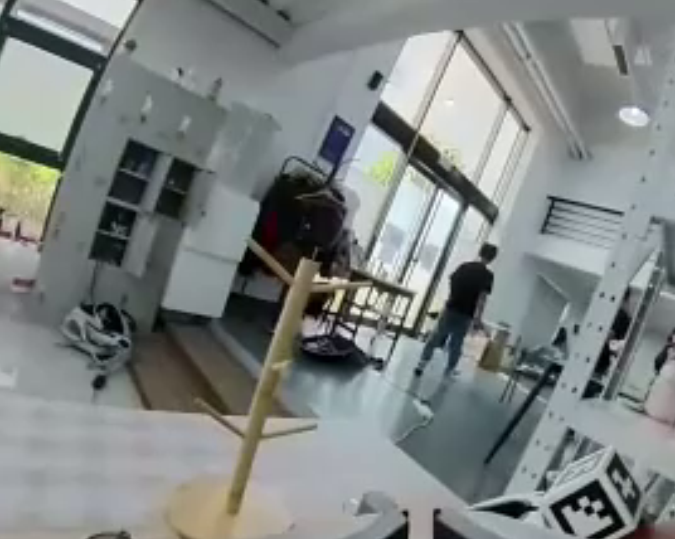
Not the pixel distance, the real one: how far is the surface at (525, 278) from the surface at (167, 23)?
Roughly 628.2 centimetres

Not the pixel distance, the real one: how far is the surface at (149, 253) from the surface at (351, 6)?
Roughly 233.7 centimetres

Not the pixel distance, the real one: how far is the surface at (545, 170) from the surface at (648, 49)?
Roughly 276.7 centimetres

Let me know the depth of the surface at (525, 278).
Roughly 636.5 centimetres

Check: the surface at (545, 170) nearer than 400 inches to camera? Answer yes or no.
Yes

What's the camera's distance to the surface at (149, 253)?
Roughly 281.1 centimetres

